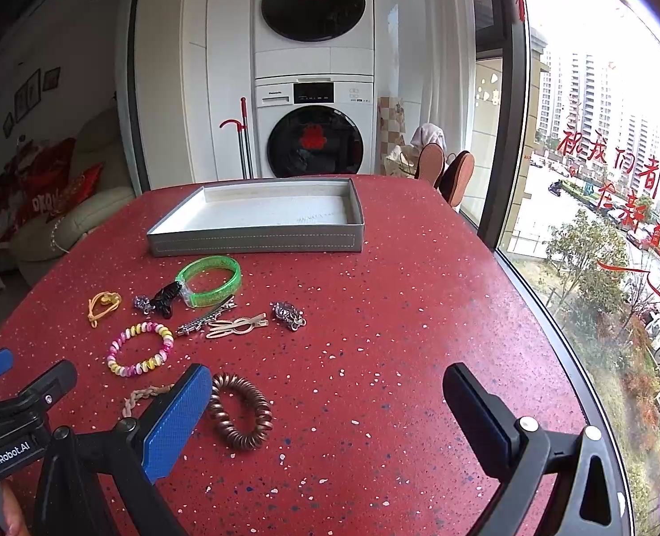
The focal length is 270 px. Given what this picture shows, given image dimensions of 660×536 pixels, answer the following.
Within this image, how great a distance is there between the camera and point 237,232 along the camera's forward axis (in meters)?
0.311

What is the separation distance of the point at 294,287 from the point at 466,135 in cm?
118.6

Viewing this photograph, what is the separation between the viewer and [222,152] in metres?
1.336

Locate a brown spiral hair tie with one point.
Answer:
(242,412)

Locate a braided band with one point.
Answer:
(144,396)

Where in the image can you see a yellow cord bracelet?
(103, 306)

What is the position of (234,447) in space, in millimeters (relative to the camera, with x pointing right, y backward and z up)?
(-60, -137, -111)

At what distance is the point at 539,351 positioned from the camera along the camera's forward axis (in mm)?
191

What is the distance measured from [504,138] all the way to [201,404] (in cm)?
120.2

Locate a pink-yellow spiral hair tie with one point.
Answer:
[140, 349]

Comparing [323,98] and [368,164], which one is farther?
[368,164]

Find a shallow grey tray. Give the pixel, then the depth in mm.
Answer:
(254, 242), 321 mm

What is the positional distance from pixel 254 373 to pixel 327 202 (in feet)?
1.115

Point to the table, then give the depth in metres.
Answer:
(401, 318), 0.237 metres

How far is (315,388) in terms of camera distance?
0.584 feet

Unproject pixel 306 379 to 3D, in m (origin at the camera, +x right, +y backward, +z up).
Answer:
(-0.017, -0.184, -0.080)

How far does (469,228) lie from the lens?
0.398 m

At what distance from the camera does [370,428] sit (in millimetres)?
152

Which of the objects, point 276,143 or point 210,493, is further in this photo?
point 276,143

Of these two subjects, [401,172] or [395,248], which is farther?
[401,172]

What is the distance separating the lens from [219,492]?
110 mm

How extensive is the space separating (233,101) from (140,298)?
4.376 ft

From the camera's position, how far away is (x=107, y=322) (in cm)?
22.3
